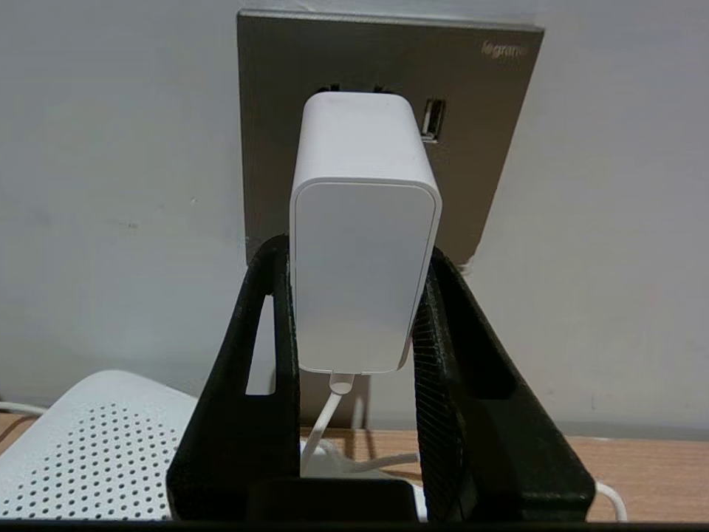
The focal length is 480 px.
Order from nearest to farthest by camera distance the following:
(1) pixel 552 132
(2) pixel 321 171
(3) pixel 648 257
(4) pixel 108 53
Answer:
(2) pixel 321 171, (4) pixel 108 53, (1) pixel 552 132, (3) pixel 648 257

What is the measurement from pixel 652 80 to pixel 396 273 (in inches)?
5.04

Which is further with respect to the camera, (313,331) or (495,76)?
(495,76)

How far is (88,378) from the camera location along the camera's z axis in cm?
21.2

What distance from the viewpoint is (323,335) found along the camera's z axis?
113 mm

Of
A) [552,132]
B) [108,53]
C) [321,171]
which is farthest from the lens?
[552,132]

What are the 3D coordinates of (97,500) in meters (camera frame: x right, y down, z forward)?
(-0.094, 0.085, 0.163)

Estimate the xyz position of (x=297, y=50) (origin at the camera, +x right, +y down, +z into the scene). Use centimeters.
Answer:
(-1.8, -6.5, 14.3)

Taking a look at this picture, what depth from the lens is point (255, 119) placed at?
0.508 feet

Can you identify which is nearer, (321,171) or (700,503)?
(321,171)

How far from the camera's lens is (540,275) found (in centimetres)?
21.3

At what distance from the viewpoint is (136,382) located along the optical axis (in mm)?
212

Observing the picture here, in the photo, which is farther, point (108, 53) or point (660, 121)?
point (660, 121)

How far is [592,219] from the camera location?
0.199m

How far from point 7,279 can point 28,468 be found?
0.076 m

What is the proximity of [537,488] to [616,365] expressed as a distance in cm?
21.4

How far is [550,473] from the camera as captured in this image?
0.069m

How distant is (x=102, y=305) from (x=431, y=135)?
5.98 inches

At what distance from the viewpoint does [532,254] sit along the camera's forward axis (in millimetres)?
206

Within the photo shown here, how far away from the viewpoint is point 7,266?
181 mm

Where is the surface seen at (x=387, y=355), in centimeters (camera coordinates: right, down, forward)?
(0.8, 2.2, 11.7)

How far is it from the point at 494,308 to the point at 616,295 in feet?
0.178
